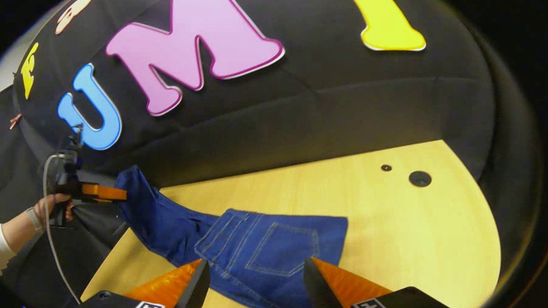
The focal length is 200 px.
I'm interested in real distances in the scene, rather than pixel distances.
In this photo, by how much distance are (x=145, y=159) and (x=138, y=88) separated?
288 mm

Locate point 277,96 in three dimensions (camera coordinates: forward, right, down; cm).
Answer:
(39.9, 0.9, -13.9)

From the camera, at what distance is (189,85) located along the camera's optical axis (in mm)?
387

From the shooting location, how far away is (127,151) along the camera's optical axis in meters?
0.528

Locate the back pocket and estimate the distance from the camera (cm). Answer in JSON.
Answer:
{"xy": [286, 249], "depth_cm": 29.7}

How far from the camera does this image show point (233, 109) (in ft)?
1.404

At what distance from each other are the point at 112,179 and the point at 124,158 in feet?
0.853

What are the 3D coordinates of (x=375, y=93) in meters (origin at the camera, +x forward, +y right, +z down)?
(0.359, 0.219, -0.153)

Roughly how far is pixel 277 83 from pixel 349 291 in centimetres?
39.3

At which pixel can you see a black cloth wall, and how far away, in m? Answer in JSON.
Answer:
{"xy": [286, 107], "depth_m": 0.415}

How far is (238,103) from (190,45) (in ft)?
0.617

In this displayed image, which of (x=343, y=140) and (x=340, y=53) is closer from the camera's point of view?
(x=340, y=53)

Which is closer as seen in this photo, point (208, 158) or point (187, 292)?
point (187, 292)

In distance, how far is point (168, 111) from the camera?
434 millimetres

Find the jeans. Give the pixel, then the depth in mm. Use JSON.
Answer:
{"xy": [260, 259], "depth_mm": 295}

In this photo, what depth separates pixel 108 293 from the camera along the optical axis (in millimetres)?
44

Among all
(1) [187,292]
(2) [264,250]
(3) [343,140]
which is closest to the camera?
(1) [187,292]

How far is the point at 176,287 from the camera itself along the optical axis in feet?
0.256

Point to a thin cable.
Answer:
[51,245]

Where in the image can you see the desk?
(405,239)

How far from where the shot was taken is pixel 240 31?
0.304m

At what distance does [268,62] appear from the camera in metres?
0.348
